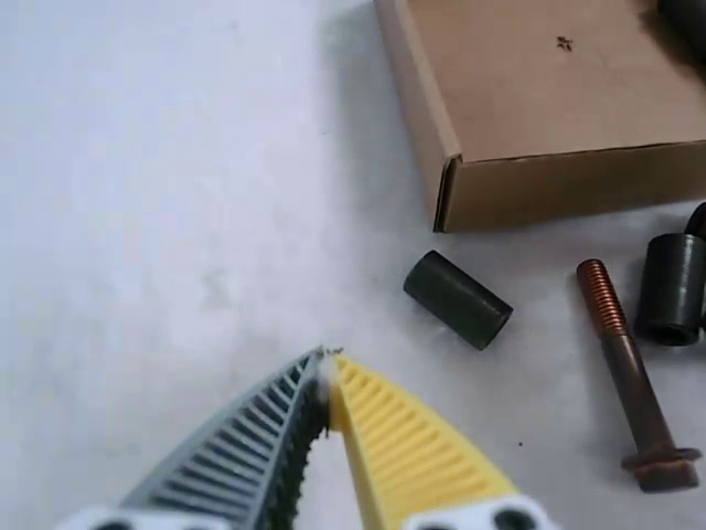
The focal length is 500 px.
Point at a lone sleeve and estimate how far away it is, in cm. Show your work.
Pixel: (459, 299)
Opposite edges: (413, 267), (498, 332)
Apparent span = √((498 - 413)² + (332 - 267)²) = 107 px
Physical span ≈ 3.7 cm
Distance from the camera = focal length · physical span / apparent span = 500 · 3.7 / 107 = 17.3 cm
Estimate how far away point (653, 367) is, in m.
0.17
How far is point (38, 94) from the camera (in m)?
0.27
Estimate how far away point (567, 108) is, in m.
0.22
